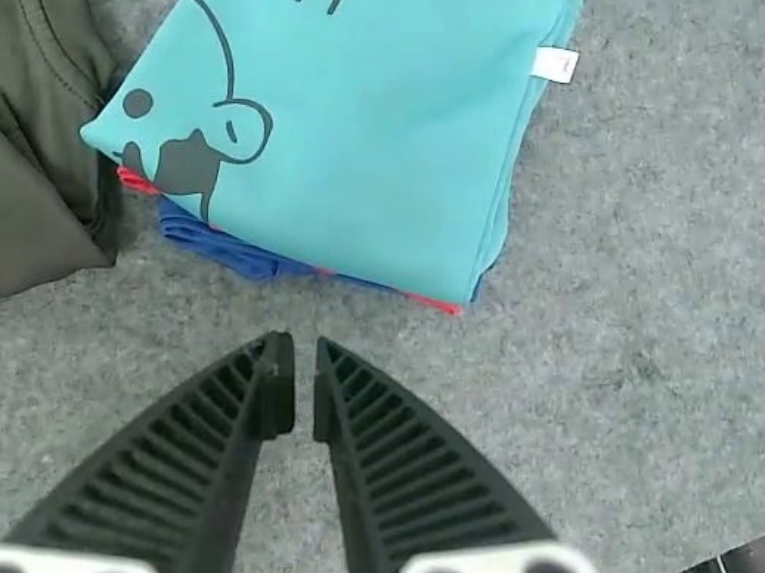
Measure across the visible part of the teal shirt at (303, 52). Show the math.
Physical size ≈ 13.4 cm
Edge pixels: (178, 2), (521, 141)
Apparent size = √((521 − 178)² + (141 − 2)²) = 370 px
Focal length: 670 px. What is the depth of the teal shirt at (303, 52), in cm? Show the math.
Depth = focal length × physical size ÷ apparent size = 670 × 13.4 ÷ 370 = 24.3 cm
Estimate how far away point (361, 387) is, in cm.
12.2
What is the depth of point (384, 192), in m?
0.230
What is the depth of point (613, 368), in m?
0.324
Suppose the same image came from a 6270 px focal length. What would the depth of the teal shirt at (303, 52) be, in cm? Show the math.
Depth = focal length × physical size ÷ apparent size = 6270 × 13.4 ÷ 370 = 227.1 cm
